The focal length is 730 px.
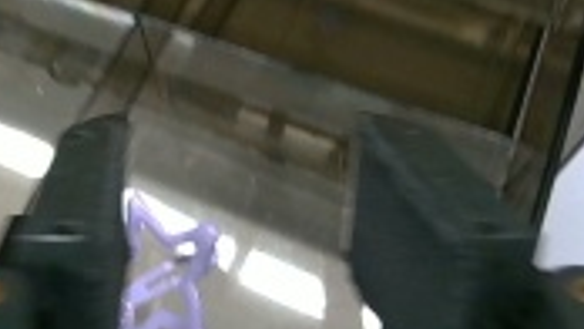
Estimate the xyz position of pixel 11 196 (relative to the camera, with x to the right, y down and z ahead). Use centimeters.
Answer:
(-6.8, 0.8, 17.1)

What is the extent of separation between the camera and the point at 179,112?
18.5 cm

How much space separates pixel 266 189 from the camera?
17.7cm

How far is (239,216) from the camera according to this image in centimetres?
17.3

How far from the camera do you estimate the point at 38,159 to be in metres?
0.176

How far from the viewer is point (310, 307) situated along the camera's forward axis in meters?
0.165

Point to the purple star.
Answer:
(166, 283)

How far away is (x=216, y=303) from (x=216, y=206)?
0.077ft

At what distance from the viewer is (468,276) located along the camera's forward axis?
0.231 ft

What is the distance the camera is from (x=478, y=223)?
7.3 centimetres

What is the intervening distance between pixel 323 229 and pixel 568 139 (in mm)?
67

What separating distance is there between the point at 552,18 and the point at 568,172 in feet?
0.269

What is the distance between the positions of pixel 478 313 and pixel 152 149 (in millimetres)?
122

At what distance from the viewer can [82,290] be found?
0.068 m

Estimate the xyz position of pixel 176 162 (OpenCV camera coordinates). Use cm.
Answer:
(-2.9, 0.0, 17.9)
